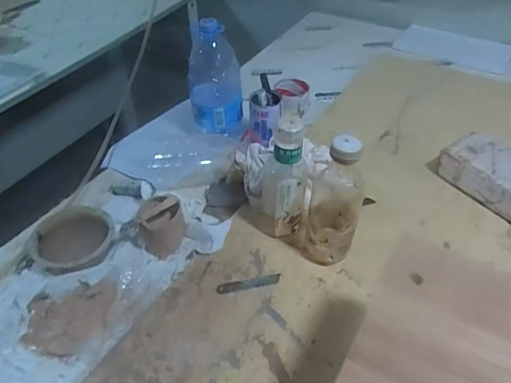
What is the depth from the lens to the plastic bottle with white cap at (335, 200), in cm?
62.8
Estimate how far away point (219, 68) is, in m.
0.822
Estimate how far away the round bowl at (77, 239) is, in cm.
70.4
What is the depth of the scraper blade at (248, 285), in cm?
65.8
